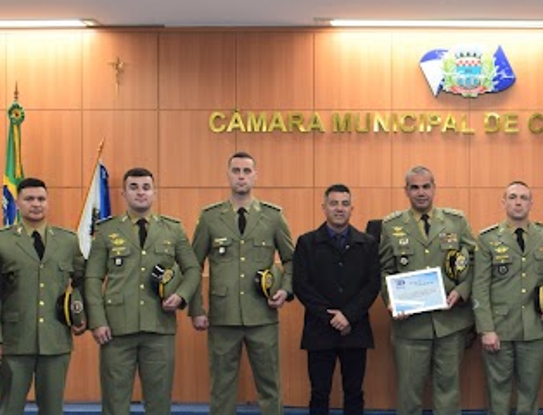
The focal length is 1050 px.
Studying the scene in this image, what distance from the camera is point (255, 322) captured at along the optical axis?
6.92 meters

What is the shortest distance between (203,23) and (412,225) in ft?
9.68

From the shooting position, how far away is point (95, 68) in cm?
922

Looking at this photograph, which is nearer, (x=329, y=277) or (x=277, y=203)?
(x=329, y=277)

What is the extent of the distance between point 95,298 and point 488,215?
370 centimetres

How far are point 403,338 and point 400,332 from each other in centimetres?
4

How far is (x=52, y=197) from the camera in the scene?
917 cm

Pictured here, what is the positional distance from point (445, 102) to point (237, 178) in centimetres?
276

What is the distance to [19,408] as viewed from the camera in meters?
6.67

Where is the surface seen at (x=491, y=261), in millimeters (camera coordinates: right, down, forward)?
(1473, 362, 6953)

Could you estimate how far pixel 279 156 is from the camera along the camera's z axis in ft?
29.7

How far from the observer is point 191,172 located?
29.8 feet

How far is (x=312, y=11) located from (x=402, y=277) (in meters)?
2.56

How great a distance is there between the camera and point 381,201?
29.5ft

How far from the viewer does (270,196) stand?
9066 millimetres

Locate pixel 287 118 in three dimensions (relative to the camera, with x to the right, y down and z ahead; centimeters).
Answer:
(14, -75, 905)

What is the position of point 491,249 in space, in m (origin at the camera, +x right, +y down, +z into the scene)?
(1.47, 0.28, 6.95)

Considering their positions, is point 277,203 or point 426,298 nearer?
point 426,298

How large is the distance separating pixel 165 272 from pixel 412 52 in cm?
345

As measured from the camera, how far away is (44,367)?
262 inches

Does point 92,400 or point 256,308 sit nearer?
point 256,308
